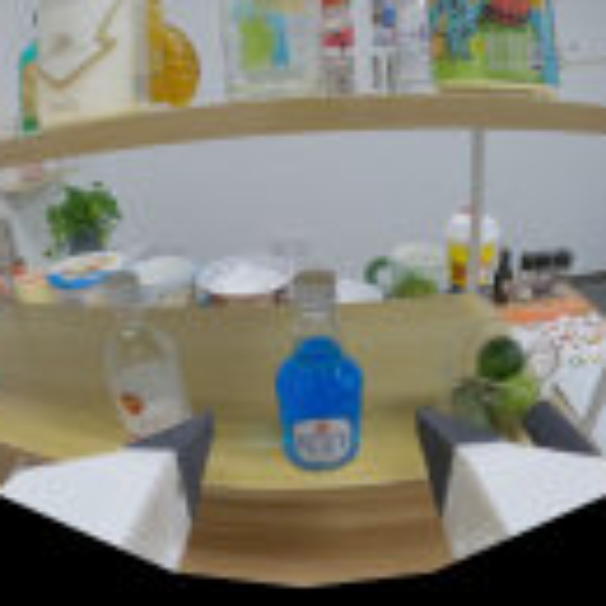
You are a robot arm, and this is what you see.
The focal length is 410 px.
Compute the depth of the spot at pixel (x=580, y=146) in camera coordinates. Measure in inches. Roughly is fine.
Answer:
71 inches
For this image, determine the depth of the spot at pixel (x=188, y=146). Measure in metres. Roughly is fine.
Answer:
1.85 metres
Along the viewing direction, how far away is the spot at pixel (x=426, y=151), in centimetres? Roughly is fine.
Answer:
185 centimetres
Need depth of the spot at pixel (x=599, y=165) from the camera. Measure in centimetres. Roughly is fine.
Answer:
185 centimetres
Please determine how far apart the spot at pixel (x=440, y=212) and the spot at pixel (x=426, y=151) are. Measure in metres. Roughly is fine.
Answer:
0.33 metres
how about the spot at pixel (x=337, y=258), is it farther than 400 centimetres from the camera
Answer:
nope
